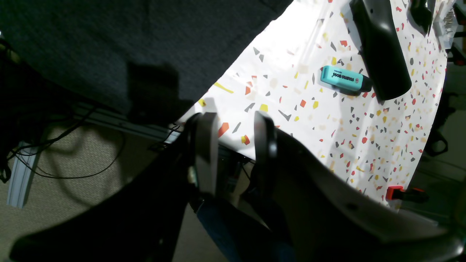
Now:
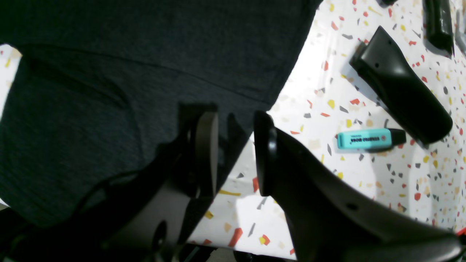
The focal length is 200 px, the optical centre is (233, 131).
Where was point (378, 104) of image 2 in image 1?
[359, 52]
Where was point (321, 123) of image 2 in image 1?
[313, 52]
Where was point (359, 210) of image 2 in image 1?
on the gripper
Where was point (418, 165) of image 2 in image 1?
[371, 115]
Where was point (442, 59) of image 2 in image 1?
[417, 34]
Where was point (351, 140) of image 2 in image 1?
[333, 74]
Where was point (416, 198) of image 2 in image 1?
[363, 141]
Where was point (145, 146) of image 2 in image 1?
[152, 12]
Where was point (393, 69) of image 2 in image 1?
[381, 22]
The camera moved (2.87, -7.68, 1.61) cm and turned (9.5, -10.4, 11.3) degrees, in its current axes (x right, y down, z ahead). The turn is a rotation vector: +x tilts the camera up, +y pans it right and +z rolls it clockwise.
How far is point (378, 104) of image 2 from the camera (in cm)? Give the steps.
In image 1: (359, 52)
Lens distortion: small
With the camera's turn undone = (359, 52) rotated by (-9.5, 10.4, -11.3) degrees = (389, 53)
Parallax in y = 53 - 104 = -51 px
Pixels from centre = 53 - 131 = -78 px
Depth = (focal length * move down - pixels from centre * move ahead) / parallax = (200 * (-7.68) - (-78) * 1.61) / (-51) = (-1536 - (-125.58)) / (-51) = -1410.42 / (-51) = 27.7 cm
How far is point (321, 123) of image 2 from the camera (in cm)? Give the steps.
In image 1: (313, 52)
Lens distortion: small
With the camera's turn undone = (313, 52) rotated by (-9.5, 10.4, -11.3) degrees = (337, 65)
Parallax in y = 65 - 123 = -58 px
Pixels from centre = 65 - 131 = -66 px
Depth = (focal length * move down - pixels from centre * move ahead) / parallax = (200 * (-7.68) - (-66) * 1.61) / (-58) = (-1536 - (-106.26)) / (-58) = -1429.74 / (-58) = 24.7 cm
